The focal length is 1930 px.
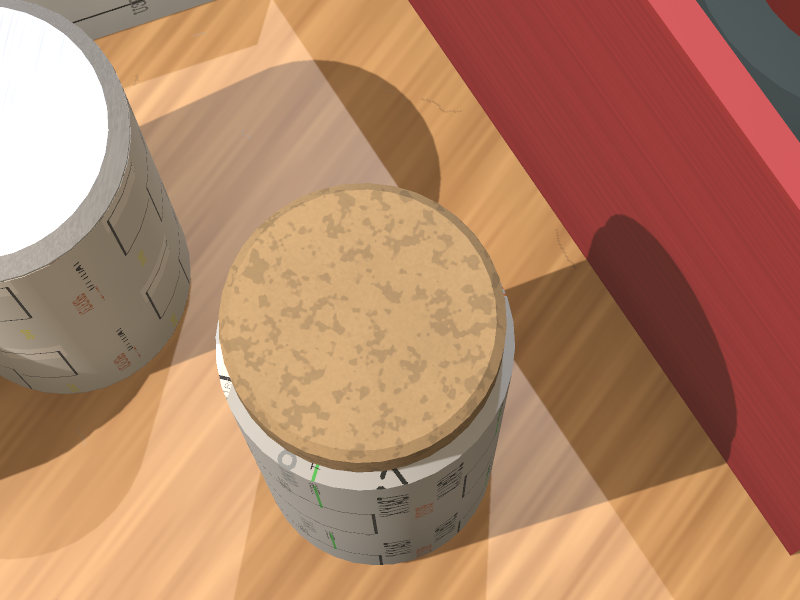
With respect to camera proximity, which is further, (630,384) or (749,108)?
(630,384)

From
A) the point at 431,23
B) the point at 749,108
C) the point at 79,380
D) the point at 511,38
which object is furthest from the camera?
the point at 431,23

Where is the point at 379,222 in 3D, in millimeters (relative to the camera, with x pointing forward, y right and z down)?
(378, -4, -15)

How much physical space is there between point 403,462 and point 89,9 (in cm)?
21.0

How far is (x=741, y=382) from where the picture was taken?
0.460m

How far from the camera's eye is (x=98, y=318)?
463mm

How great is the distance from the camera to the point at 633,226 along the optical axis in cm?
46.9

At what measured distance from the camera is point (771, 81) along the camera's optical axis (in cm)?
49.2

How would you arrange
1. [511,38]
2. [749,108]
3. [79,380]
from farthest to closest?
1. [79,380]
2. [511,38]
3. [749,108]

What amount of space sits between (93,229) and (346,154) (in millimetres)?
139

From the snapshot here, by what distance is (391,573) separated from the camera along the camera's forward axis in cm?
51.1

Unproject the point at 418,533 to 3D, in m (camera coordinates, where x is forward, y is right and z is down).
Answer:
(0.461, 0.004, 0.056)

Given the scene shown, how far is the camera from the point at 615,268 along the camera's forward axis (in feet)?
1.669

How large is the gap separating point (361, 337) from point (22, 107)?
9.9 cm

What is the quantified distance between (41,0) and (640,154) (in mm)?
179

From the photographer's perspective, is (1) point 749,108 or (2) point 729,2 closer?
(1) point 749,108

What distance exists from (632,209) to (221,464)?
136mm

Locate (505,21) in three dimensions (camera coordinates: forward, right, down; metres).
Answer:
(0.470, 0.026, -0.068)

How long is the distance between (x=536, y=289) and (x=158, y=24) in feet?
0.434

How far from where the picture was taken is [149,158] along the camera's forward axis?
454 mm

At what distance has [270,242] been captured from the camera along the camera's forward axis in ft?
1.237

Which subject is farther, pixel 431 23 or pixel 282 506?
pixel 431 23

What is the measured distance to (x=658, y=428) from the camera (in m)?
0.520
